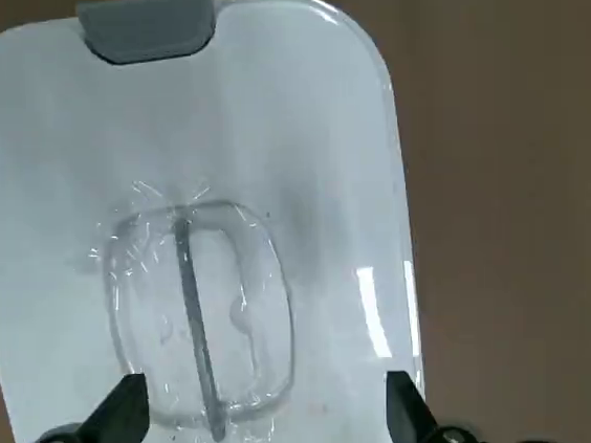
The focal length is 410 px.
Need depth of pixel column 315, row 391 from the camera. The depth is 21.3 cm.
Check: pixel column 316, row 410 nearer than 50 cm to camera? yes
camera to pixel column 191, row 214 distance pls Roughly 20.0 cm.
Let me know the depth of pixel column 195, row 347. It's 20.7 cm away.
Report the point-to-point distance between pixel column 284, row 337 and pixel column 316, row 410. About 4.4 cm, straight-line.
